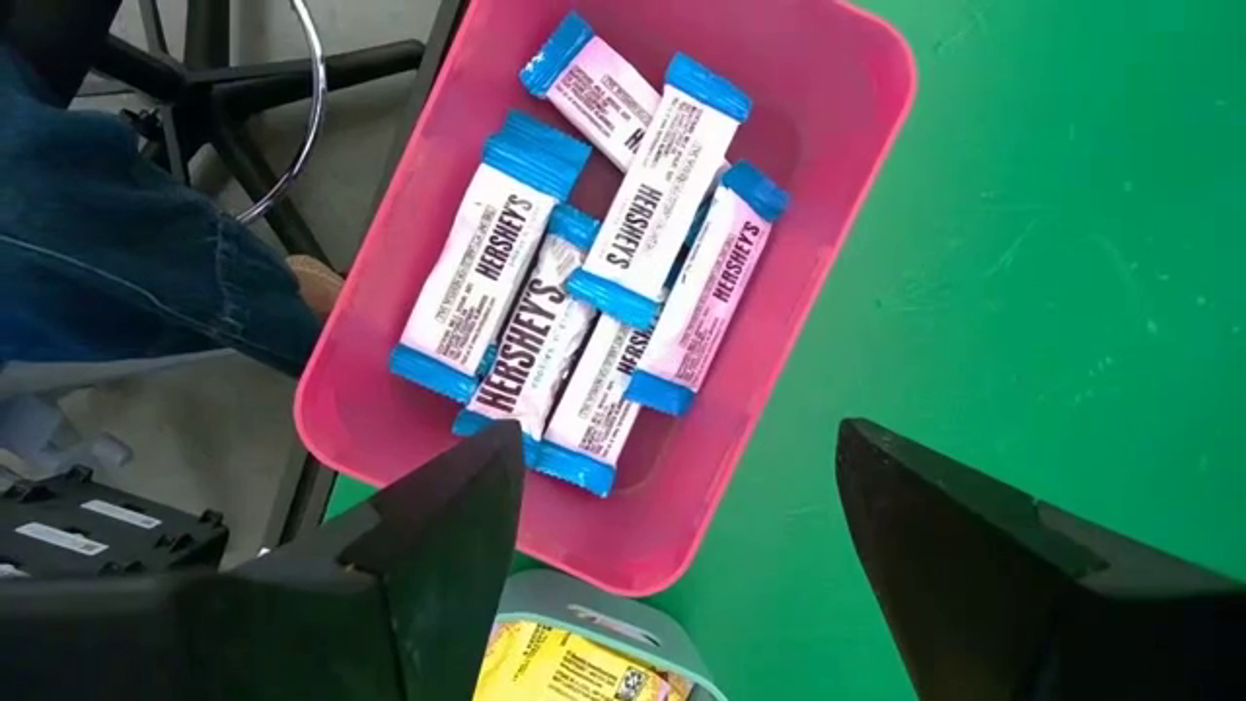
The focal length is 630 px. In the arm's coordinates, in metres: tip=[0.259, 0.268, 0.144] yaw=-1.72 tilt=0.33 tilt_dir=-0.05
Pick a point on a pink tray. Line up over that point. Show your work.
Pink tray: at (818, 117)
Going straight down, the gripper lands at: (662, 386)
Offset right in the image ≈ 0.056 m
Offset up in the image ≈ 0.097 m
Image right, in the arm's axes = (cos(yaw), sin(yaw)) = (cos(-1.72), sin(-1.72)) = (-0.149, -0.989)
Image up, in the arm's axes = (-sin(yaw), cos(yaw)) = (0.989, -0.149)
Move = offset right × image right + offset up × image up = 0.056 × (-0.149, -0.989) + 0.097 × (0.989, -0.149) = (0.088, -0.070) m
Target = tip + move = (0.259, 0.268) + (0.088, -0.070) = (0.347, 0.198) m
Distance to move = √(0.088² + (-0.070)²) = 0.112 m
Lined up before moving (within 0.02 m)? 0.112 ≥ 0.02, so no
